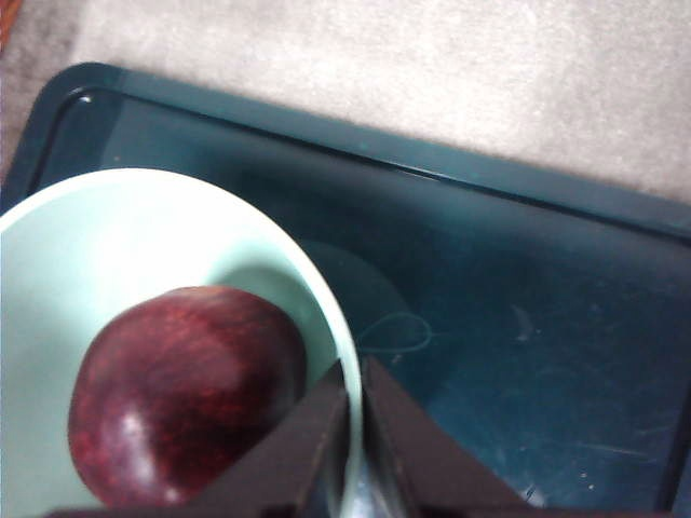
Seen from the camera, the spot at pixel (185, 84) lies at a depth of 184 mm.
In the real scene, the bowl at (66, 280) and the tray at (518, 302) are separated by 132 mm, point to point.
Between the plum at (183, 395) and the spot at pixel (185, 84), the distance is 125 mm.
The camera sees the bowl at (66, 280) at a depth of 135 mm.
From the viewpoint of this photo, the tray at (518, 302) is 151 mm away.
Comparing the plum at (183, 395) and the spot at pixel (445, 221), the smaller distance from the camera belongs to the plum at (183, 395).
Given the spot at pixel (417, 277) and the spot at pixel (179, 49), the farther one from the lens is the spot at pixel (179, 49).
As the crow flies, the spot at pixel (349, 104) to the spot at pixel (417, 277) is 67 mm.
